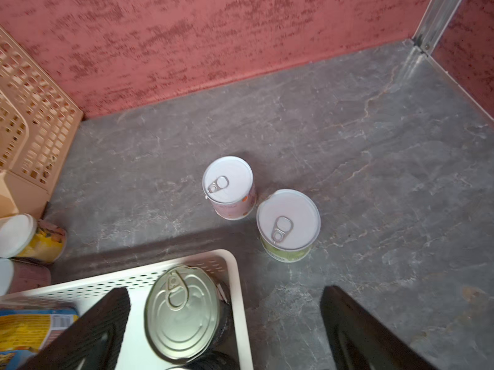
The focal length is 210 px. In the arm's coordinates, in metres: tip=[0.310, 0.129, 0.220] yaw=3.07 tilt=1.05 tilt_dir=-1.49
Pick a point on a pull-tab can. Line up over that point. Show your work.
Pull-tab can: at (228, 178)
Where the gripper would land: (263, 315)
Gap right in the picture: about -0.030 m
Gap up in the picture: about 0.161 m
Picture right, in the arm's axes = (cos(yaw), sin(yaw)) = (cos(3.07), sin(3.07)) = (-0.997, 0.072)
Picture up, in the arm's axes = (-sin(yaw), cos(yaw)) = (-0.072, -0.997)
Move = gap right * picture right + gap up * picture up = -0.030 * (-0.997, 0.072) + 0.161 * (-0.072, -0.997) = (0.018, -0.163) m
Target = tip + move = (0.310, 0.129) + (0.018, -0.163) = (0.328, -0.034) m
Distance to move = sqrt(0.018^2 + (-0.163)^2) = 0.164 m
Lined up already (within 0.02 m)? 0.164 >= 0.02, so no
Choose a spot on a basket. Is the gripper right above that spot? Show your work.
Basket: at (80, 293)
Where the gripper would land: (263, 315)
Gap right in the picture: about -0.242 m
Gap up in the picture: about 0.021 m
Picture right, in the arm's axes = (cos(yaw), sin(yaw)) = (cos(3.07), sin(3.07)) = (-0.997, 0.072)
Picture up, in the arm's axes = (-sin(yaw), cos(yaw)) = (-0.072, -0.997)
Move = gap right * picture right + gap up * picture up = -0.242 * (-0.997, 0.072) + 0.021 * (-0.072, -0.997) = (0.240, -0.038) m
Target = tip + move = (0.310, 0.129) + (0.240, -0.038) = (0.550, 0.091) m
Distance to move = sqrt(0.240^2 + (-0.038)^2) = 0.243 m
Lined up (within 0.02 m)? 0.243 >= 0.02, so no
